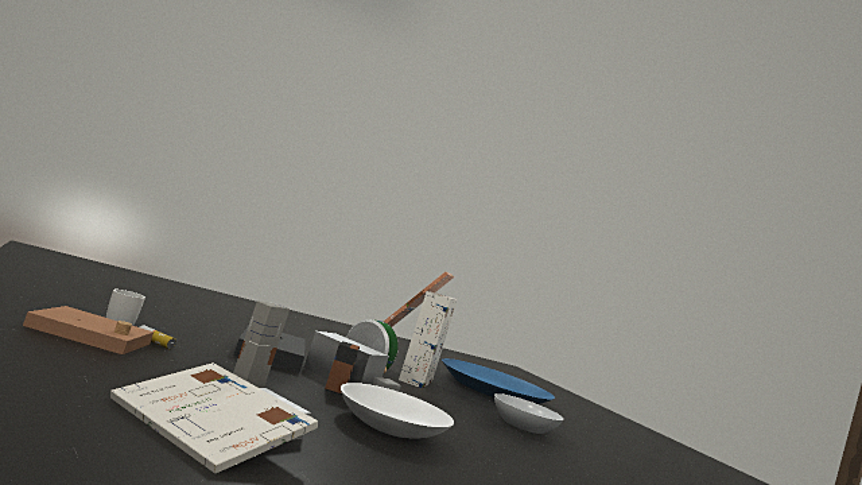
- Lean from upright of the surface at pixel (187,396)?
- 73 degrees
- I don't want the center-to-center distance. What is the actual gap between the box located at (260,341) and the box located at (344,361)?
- 4.8 in
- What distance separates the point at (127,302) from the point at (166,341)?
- 3.8 in
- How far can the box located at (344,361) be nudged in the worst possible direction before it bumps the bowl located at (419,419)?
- 1.4 in
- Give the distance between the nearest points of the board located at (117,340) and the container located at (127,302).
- 2.0 in
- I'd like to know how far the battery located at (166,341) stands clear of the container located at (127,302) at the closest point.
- 1.7 in
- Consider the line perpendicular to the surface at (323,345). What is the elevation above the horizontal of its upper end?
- 0 degrees
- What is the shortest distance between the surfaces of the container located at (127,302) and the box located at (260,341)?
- 8.8 in
